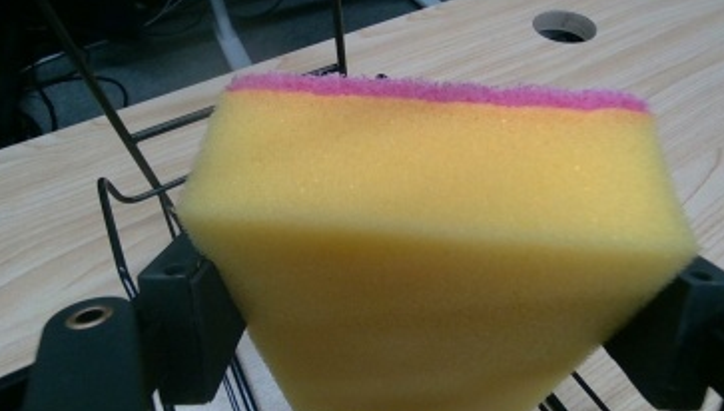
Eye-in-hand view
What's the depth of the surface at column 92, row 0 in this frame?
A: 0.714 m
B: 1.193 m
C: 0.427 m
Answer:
B
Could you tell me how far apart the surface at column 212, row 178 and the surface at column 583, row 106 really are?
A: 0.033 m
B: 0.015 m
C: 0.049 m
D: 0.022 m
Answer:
C
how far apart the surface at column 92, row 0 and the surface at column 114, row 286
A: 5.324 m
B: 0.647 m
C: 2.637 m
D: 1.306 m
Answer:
D
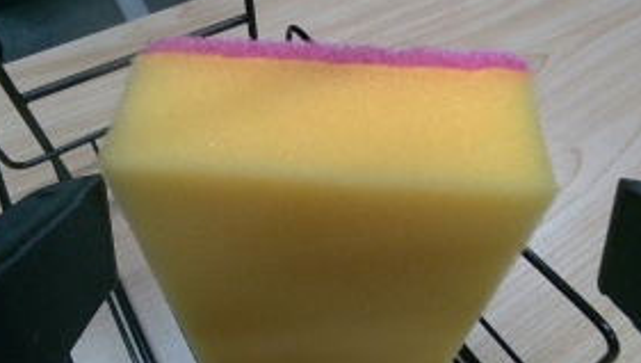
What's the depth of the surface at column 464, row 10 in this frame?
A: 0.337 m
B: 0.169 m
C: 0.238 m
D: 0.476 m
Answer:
A
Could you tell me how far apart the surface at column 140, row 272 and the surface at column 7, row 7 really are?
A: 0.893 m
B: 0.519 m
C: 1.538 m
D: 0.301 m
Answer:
C
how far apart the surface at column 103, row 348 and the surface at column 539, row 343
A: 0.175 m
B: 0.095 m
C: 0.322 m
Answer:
A
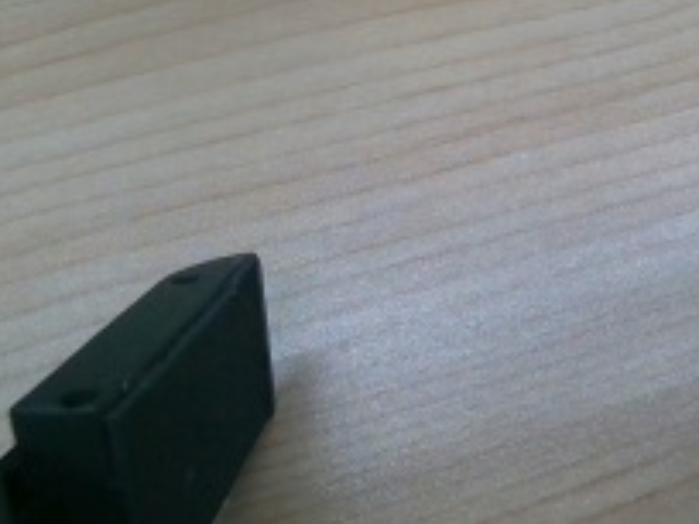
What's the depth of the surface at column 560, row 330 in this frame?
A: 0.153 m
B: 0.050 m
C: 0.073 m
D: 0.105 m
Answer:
D
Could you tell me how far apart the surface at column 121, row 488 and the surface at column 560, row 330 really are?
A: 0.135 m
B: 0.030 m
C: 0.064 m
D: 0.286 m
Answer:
C
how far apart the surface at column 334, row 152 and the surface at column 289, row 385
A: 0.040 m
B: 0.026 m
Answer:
A
